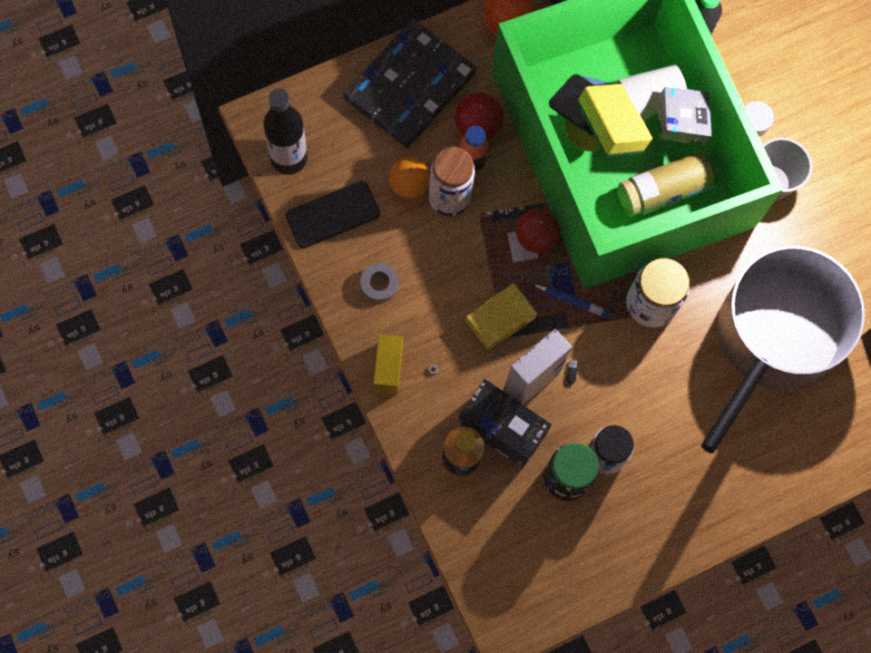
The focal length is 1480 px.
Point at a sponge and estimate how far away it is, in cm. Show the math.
Pixel: (501, 317)
Opposite edges: (476, 335), (526, 299)
Size in pixels = √((526 - 476)² + (335 - 299)²) = 62 px
Physical size ≈ 9.7 cm
Distance from the camera = focal length × physical size / size in pixels = 1480 × 9.7 / 62 = 231.5 cm
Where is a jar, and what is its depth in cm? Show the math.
Pixel: (658, 292)
Opposite edges: (636, 277), (679, 307)
Size in pixels = √((679 - 636)² + (307 - 277)²) = 52 px
Physical size ≈ 7.9 cm
Distance from the camera = focal length × physical size / size in pixels = 1480 × 7.9 / 52 = 224.8 cm
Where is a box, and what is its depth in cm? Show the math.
Pixel: (684, 115)
Opposite edges: (659, 112), (709, 118)
Size in pixels = √((709 - 659)² + (118 - 112)²) = 50 px
Physical size ≈ 8.0 cm
Distance from the camera = focal length × physical size / size in pixels = 1480 × 8.0 / 50 = 236.8 cm
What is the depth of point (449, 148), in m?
2.252
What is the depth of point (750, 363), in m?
2.247
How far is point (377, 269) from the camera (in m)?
2.323
